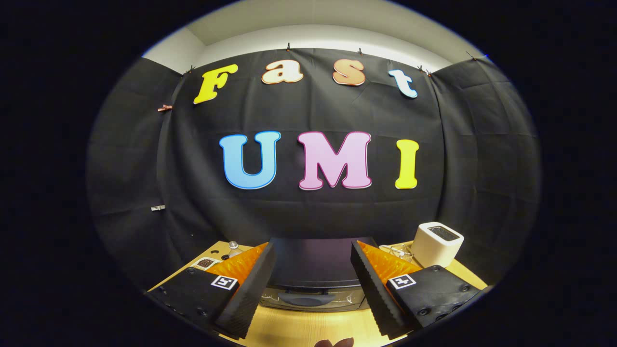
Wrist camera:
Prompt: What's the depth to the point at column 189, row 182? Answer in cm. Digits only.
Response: 69.7

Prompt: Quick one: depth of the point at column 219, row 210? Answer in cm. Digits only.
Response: 72.7

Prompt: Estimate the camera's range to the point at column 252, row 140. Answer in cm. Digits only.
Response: 72.6

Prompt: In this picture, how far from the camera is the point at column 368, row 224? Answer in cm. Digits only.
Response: 75.4

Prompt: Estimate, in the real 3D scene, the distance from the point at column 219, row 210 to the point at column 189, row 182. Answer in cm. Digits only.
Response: 26.6

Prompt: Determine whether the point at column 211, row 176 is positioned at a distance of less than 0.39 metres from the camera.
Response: No.

